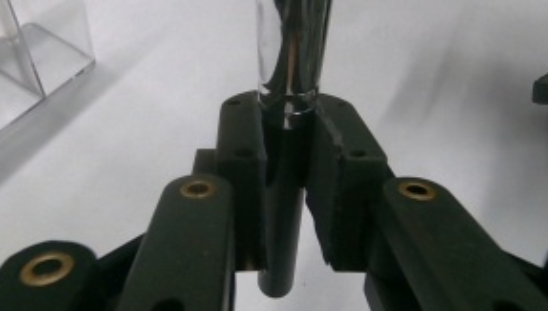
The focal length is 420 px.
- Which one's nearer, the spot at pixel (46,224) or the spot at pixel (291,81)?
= spot at pixel (291,81)
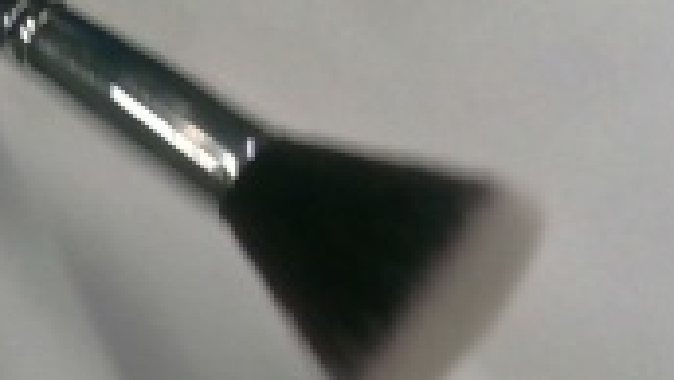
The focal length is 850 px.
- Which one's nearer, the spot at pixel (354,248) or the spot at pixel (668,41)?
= spot at pixel (354,248)
